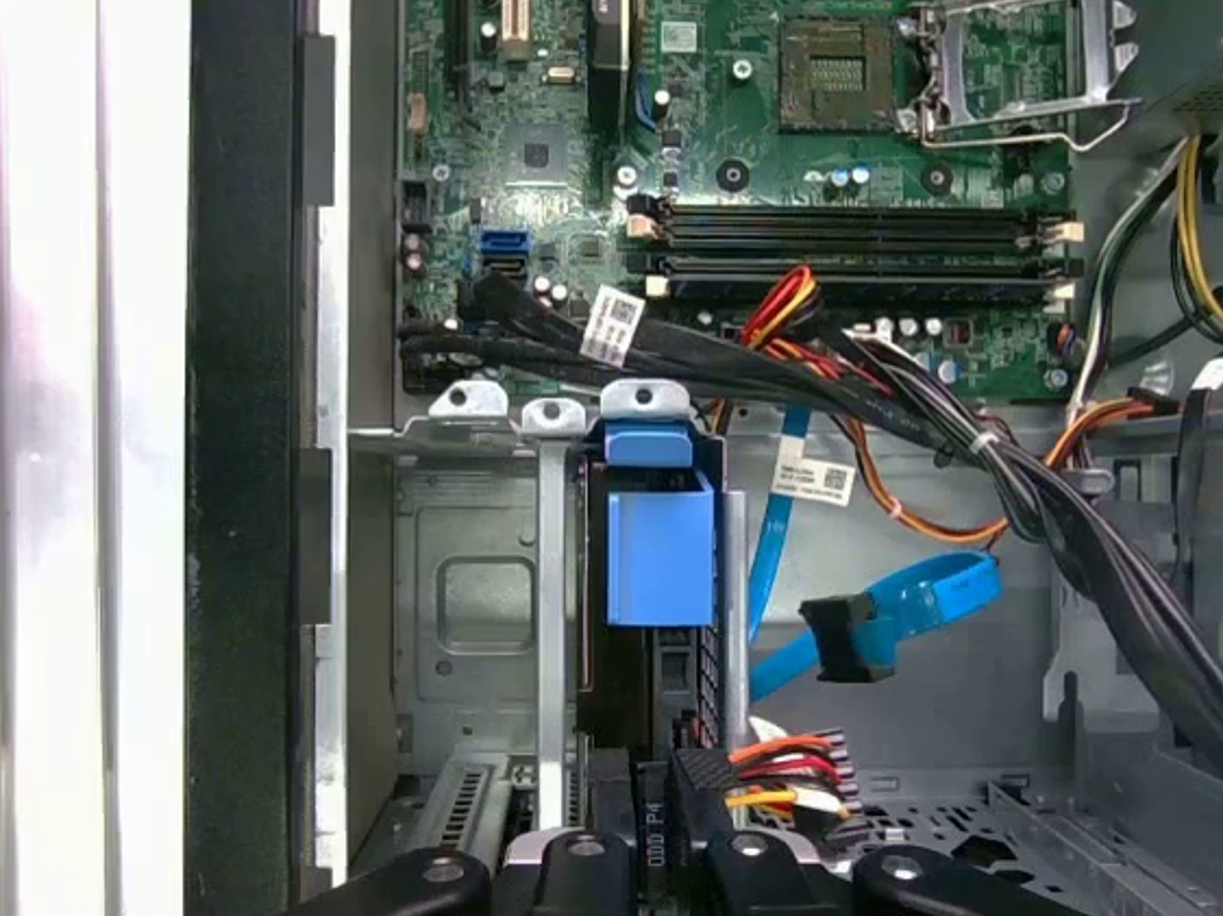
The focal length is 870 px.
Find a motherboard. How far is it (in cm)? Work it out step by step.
Pixel: (821, 122)
Edge pixels: (401, 163), (1067, 163)
Span in pixels = 1067 - 401 = 666 px
Real span ≈ 24.2 cm
Distance = focal length · real span / span in pixels = 870 · 24.2 / 666 = 31.6 cm
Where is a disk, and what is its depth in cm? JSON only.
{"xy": [662, 547], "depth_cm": 17.0}
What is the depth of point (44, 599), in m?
0.323
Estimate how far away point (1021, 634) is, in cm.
32.8
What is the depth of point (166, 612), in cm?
32.3
